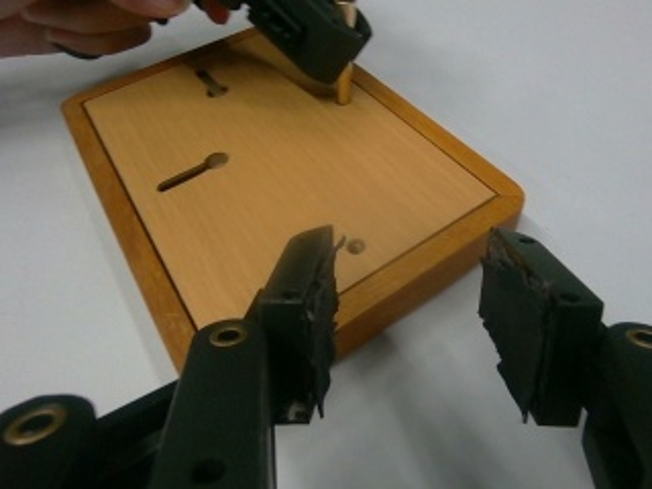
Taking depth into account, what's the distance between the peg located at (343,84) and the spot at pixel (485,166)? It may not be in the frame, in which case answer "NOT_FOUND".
67 millimetres

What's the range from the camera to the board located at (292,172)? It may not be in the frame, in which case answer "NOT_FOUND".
166 millimetres

